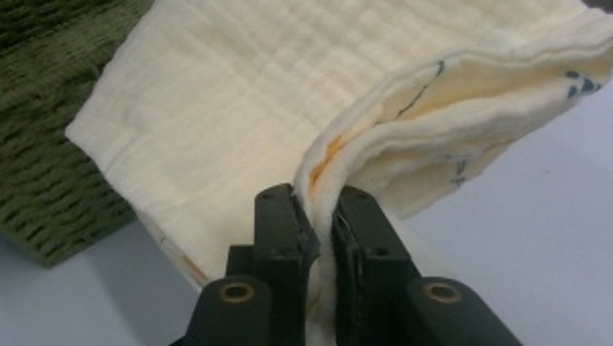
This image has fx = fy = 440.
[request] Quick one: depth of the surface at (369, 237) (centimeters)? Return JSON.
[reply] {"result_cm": 8}
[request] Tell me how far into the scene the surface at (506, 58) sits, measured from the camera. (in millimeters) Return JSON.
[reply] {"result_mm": 118}
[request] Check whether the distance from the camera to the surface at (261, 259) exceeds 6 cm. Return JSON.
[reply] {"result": true}
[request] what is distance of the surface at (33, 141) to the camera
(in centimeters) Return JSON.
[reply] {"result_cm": 20}
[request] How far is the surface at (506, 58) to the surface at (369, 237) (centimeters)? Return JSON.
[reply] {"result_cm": 7}
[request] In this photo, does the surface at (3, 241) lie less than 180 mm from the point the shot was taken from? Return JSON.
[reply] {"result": false}
